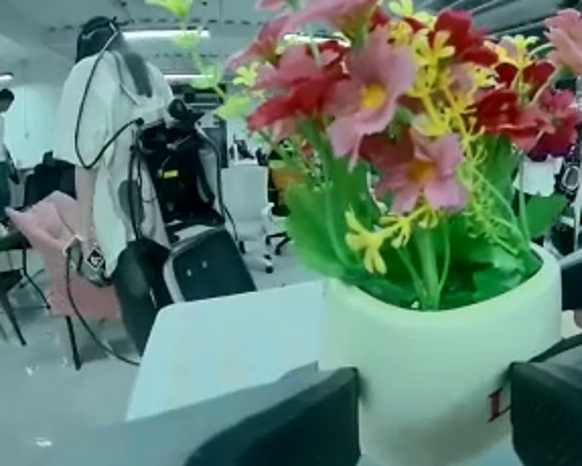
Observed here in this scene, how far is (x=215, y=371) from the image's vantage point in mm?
388

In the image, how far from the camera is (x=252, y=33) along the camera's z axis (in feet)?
14.403

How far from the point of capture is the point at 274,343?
42.8 cm

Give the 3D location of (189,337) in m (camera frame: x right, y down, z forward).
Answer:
(-0.154, 0.149, 0.471)

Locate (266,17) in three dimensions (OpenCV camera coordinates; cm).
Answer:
(-56.2, -299.1, 402.9)

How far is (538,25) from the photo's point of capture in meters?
2.112

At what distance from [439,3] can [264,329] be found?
3870 mm

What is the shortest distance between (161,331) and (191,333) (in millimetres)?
55

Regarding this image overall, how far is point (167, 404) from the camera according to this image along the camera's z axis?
1.118 ft

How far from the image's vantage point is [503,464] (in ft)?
0.571

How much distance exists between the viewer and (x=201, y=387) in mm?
361

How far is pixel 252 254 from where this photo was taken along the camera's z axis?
9.427 feet

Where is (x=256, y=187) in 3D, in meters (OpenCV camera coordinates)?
(-0.300, -0.385, 2.759)

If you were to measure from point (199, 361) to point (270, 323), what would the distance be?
0.382 feet

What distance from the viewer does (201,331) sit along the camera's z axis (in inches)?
19.04

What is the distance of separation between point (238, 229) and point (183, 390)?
7.423ft
